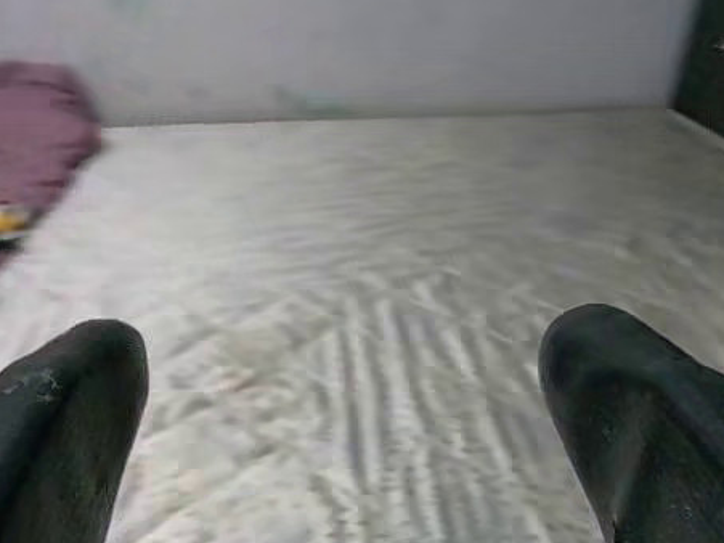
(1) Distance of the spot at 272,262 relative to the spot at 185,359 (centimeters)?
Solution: About 22.2 centimeters apart.
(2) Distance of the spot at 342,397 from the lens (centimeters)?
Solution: 64.2 centimeters.
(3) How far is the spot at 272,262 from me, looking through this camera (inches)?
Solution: Somewhere near 34.4 inches.
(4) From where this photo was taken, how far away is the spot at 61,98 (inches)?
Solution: Maybe 49.0 inches.
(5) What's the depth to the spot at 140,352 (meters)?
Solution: 0.100 meters.
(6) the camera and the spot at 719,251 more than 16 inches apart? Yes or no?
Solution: yes
